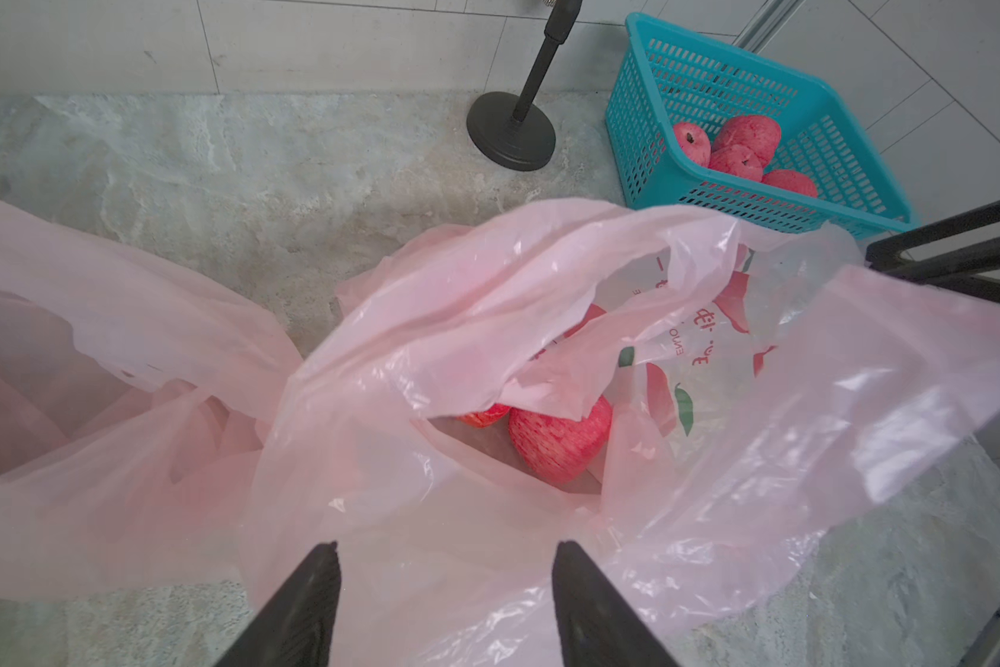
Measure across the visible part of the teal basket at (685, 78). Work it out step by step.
Actual size ≈ 33.5 cm
Edges: (608, 106), (873, 147)
Size in the image = sqrt((873 - 608)^2 + (147 - 106)^2) = 268 px
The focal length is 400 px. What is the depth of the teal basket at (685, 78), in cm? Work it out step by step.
Distance = focal length * actual size / size in the image = 400 * 33.5 / 268 = 50.0 cm
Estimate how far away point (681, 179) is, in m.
0.412
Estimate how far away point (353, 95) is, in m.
0.440
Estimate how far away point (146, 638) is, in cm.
21.8
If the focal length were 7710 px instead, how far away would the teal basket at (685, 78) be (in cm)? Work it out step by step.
Distance = focal length * actual size / size in the image = 7710 * 33.5 / 268 = 963.8 cm
